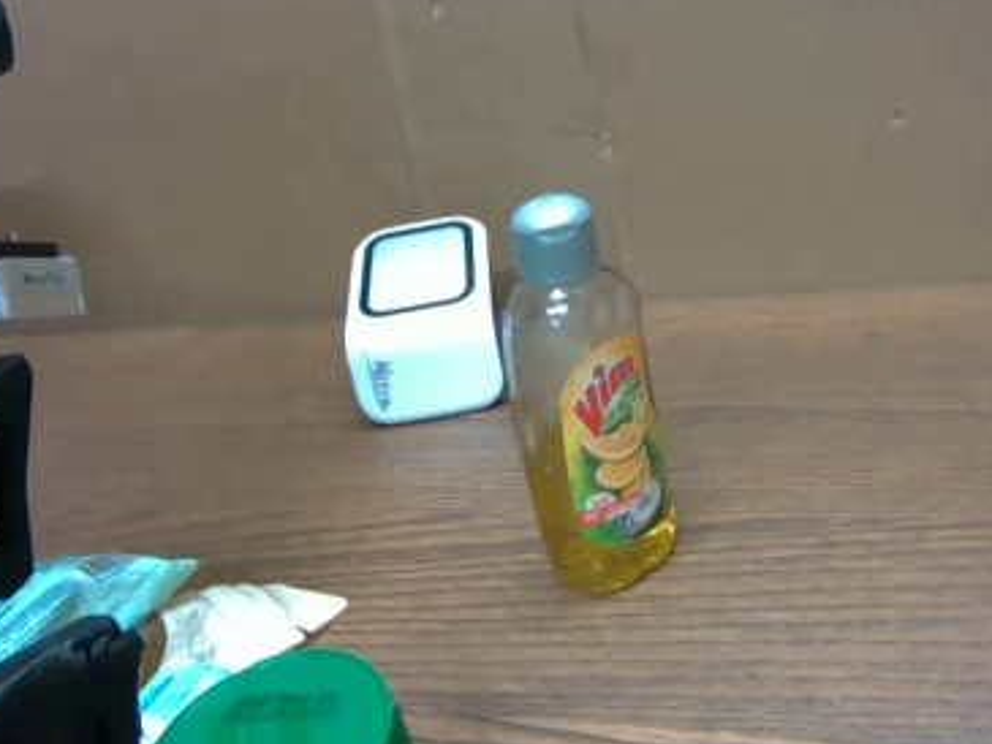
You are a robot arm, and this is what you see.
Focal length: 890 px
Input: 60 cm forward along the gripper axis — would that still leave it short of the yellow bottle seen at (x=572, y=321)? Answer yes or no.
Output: no
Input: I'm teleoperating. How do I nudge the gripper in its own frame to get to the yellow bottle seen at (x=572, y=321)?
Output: left 1.3 cm, down 5.8 cm and forward 23.2 cm
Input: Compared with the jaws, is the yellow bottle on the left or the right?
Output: left
